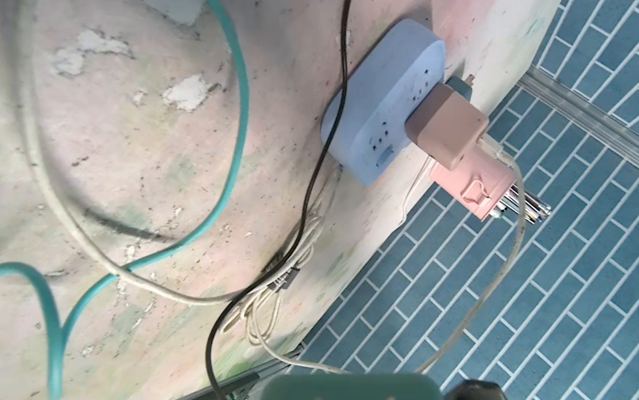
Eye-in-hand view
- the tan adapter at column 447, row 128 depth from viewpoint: 9.8 in
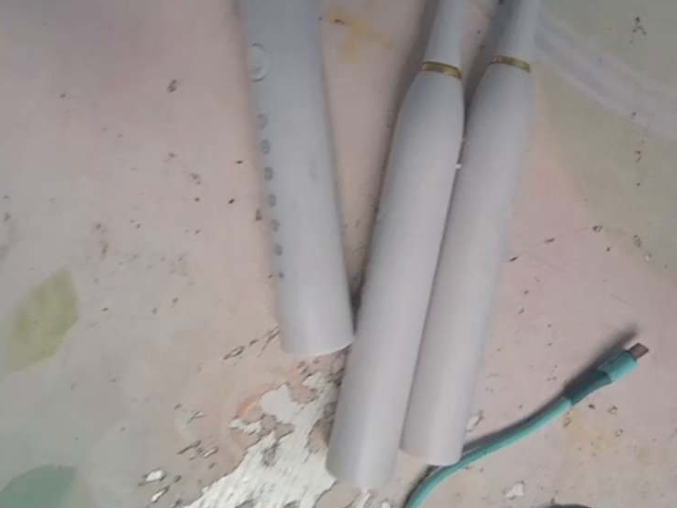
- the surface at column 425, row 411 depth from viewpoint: 8.8 in
